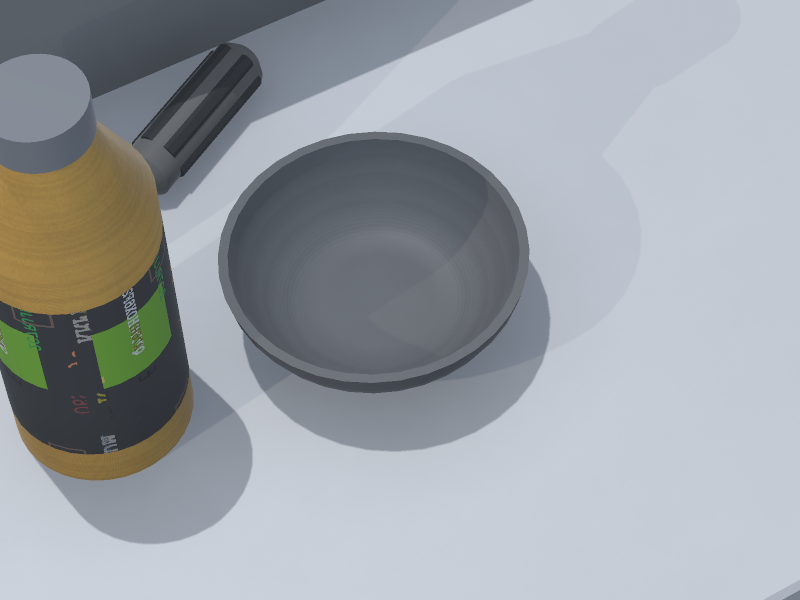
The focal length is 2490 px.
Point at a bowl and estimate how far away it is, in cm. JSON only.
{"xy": [373, 261], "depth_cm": 78.9}
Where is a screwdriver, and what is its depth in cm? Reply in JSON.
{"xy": [198, 112], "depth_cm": 80.8}
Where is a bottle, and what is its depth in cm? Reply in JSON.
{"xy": [84, 283], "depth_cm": 67.0}
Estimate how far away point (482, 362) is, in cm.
77.0
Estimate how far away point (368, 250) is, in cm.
79.2
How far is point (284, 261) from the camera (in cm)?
78.6
